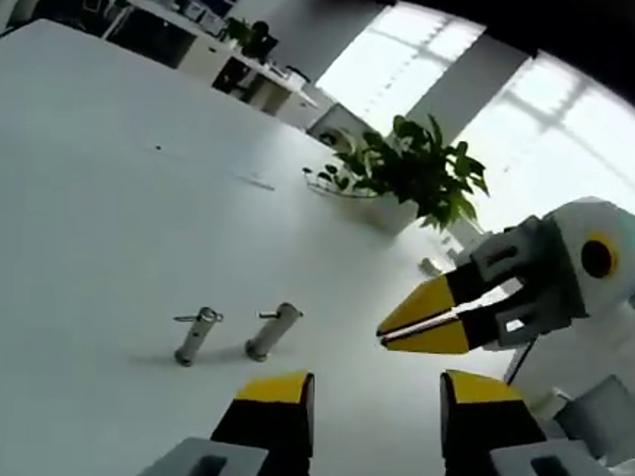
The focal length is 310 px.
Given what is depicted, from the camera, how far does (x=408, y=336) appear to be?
0.161m

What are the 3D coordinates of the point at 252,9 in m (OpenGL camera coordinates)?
(-1.255, 3.702, -3.975)

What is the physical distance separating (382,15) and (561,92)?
2.844 meters

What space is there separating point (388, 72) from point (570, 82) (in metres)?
2.106

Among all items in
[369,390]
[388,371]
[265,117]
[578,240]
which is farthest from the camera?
[265,117]

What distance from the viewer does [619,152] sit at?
1.485 m

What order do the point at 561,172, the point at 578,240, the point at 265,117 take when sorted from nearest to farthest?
the point at 578,240 → the point at 265,117 → the point at 561,172

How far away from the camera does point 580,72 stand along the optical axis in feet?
5.449

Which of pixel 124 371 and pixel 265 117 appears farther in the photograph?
pixel 265 117

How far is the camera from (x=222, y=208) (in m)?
0.441

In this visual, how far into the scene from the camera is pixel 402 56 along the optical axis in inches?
124.73

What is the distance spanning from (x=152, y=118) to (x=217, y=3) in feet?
15.653

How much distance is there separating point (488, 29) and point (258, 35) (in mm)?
2591

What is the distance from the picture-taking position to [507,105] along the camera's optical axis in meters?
2.210

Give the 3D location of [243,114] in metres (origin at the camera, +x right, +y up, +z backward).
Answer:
(-0.253, 0.400, -0.936)

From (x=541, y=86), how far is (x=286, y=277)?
293.9 centimetres

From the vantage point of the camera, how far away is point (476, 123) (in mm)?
2380

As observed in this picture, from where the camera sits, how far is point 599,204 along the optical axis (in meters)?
0.115

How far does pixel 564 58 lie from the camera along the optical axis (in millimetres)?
1765

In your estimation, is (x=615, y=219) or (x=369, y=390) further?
(x=369, y=390)

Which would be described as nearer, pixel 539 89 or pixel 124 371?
pixel 124 371

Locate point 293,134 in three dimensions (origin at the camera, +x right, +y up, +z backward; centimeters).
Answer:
(-10.2, 39.8, -115.0)

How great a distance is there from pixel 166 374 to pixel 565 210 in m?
0.302
